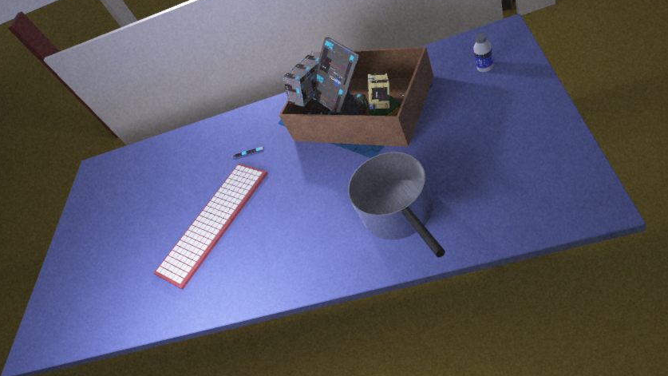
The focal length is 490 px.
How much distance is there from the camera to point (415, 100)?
1458 mm

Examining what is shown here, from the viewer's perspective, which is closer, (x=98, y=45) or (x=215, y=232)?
(x=215, y=232)

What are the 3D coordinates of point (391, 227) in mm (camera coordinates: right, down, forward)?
(142, 98, 1217)

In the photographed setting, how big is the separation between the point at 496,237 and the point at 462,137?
34.3cm

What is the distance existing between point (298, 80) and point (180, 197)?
0.57 meters

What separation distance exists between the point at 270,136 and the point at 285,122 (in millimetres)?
145

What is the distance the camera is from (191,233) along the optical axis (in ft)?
4.95

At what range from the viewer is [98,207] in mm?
1781

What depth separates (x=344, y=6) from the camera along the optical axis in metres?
1.88

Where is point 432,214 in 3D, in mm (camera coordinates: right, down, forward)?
(255, 68, 1268)

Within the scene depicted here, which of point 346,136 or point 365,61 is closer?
point 346,136

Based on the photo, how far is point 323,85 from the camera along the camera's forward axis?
1.53m

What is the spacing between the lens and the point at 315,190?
1462 millimetres

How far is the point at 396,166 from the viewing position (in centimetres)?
132.7

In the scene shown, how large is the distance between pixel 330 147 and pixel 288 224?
0.29 m

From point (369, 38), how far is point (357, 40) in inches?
1.93

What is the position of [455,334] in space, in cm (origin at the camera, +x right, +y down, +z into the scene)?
(45.5, 55.1, 185.3)

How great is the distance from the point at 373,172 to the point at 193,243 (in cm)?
58.3

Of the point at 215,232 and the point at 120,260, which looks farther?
the point at 120,260

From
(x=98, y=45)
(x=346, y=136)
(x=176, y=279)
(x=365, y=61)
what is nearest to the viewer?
(x=176, y=279)

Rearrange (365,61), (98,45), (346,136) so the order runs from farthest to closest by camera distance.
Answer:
1. (98,45)
2. (365,61)
3. (346,136)

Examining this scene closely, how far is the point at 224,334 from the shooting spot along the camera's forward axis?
2210 millimetres

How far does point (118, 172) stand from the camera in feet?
6.13
